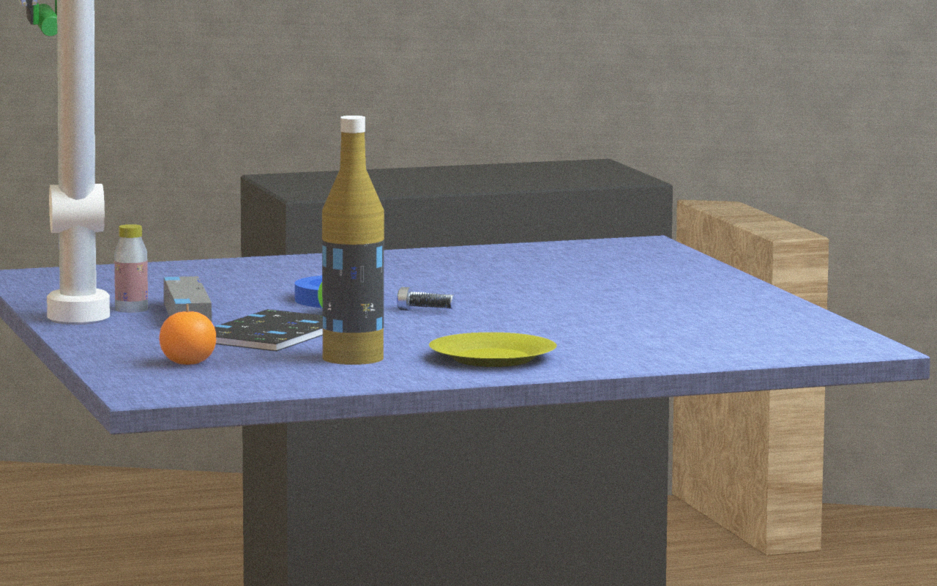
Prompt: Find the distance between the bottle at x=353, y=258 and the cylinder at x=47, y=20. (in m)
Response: Around 0.93 metres.

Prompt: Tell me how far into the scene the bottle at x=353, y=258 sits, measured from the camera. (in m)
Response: Around 4.09 metres.

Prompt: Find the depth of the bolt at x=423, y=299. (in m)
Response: Around 4.44 metres.

